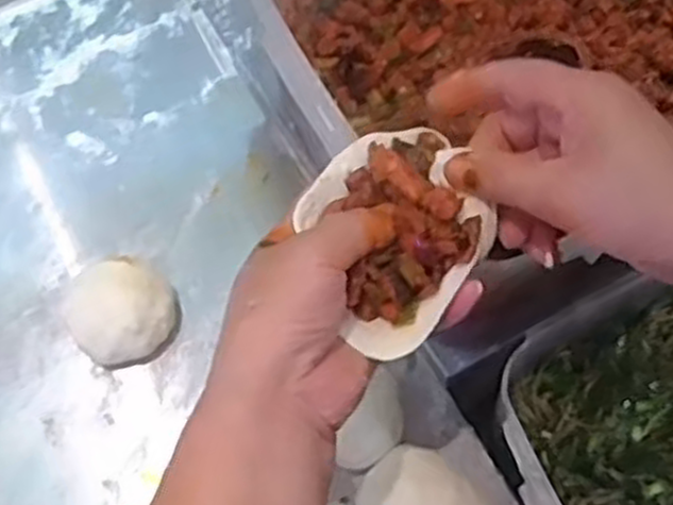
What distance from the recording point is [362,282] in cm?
35.3

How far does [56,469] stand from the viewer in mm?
540

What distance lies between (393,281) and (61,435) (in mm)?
310

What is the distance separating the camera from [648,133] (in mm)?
330

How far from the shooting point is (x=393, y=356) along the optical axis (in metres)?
0.36

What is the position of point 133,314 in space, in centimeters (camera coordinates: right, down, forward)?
(-13.6, 4.1, 55.6)

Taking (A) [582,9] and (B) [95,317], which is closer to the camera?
(B) [95,317]

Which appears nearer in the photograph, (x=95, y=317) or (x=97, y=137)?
(x=95, y=317)

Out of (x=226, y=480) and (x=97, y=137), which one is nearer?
(x=226, y=480)

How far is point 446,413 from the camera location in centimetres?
56.2

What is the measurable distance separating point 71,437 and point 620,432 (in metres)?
0.35

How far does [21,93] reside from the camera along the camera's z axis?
67.6 centimetres

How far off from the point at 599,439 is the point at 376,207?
221mm

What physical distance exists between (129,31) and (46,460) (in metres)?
0.36

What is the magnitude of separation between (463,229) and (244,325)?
0.340 ft

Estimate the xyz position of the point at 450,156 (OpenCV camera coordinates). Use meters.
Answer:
(0.049, -0.042, 0.368)

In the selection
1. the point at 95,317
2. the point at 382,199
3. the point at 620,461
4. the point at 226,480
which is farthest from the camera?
the point at 95,317

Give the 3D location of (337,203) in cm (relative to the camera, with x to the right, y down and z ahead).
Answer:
(0.0, -2.2, 37.2)

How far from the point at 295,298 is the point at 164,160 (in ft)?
1.19

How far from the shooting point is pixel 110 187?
63.7 centimetres

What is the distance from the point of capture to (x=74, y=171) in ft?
2.10

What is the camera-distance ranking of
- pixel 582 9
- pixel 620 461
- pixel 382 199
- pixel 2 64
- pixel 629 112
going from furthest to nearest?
pixel 2 64 → pixel 582 9 → pixel 620 461 → pixel 382 199 → pixel 629 112

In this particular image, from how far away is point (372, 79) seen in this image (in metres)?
0.51
